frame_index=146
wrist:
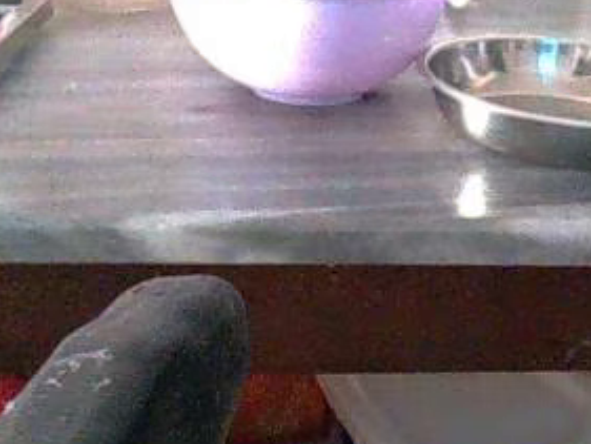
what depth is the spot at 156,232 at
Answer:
about 0.318 metres
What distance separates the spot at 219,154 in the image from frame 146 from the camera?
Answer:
about 0.374 metres
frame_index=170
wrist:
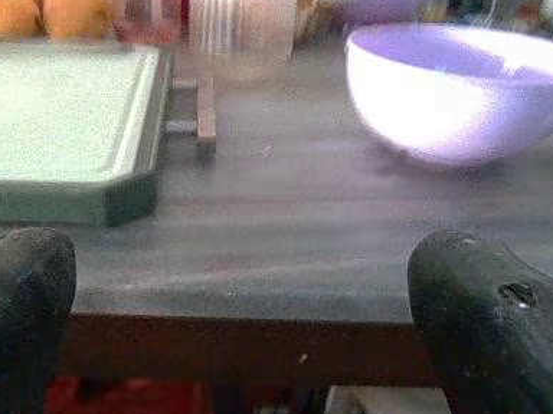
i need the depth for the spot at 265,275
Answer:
about 0.244 metres
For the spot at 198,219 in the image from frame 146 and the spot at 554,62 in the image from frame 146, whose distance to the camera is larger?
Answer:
the spot at 554,62 in the image from frame 146
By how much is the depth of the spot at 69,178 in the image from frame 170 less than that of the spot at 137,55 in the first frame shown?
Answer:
0.230 metres
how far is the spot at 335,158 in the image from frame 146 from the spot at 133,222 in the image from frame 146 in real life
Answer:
about 0.095 metres
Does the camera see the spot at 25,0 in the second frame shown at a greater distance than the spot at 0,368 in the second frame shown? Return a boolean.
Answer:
true
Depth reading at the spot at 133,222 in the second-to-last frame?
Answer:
about 0.321 metres
